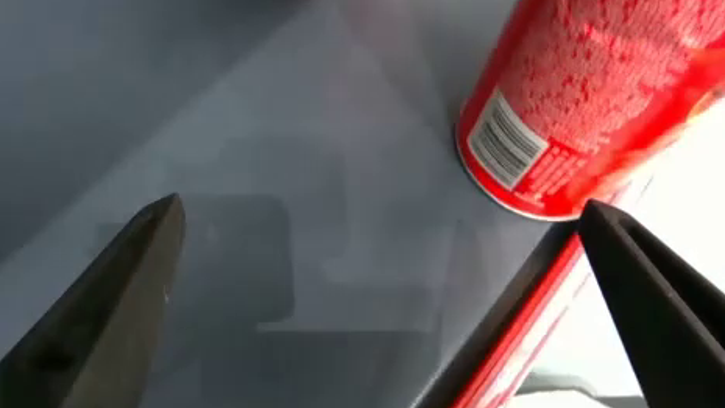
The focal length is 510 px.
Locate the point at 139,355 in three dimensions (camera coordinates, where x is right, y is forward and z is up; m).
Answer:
(-0.043, 0.095, -0.029)

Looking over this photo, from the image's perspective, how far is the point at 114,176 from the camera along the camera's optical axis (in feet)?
0.630

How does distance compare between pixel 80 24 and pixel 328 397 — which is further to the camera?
pixel 80 24

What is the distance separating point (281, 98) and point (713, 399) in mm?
174

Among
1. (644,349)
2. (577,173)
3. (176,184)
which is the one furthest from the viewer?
(176,184)

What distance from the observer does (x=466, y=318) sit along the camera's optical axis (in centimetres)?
17.7

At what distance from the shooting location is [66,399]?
7.0cm

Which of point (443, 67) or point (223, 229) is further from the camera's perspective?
point (443, 67)

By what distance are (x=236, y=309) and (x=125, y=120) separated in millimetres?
91

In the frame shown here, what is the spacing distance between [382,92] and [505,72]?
0.072m

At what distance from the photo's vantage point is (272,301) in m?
0.175

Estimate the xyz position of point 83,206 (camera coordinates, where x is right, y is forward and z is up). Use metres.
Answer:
(-0.103, 0.186, -0.001)

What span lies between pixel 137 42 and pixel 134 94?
0.086 ft

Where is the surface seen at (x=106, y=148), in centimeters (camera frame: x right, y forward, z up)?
(-9.9, 19.7, 2.1)

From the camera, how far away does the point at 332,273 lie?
0.181 meters

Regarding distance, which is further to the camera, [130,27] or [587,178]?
[130,27]

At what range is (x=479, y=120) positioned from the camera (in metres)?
0.175

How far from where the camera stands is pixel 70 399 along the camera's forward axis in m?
0.071

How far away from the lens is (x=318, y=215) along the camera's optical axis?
7.49 inches

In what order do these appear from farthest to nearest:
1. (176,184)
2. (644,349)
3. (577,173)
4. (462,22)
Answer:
(462,22) → (176,184) → (577,173) → (644,349)

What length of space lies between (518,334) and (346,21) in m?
0.149

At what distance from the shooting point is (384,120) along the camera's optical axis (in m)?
0.209

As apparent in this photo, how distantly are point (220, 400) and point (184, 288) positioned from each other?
1.60 inches
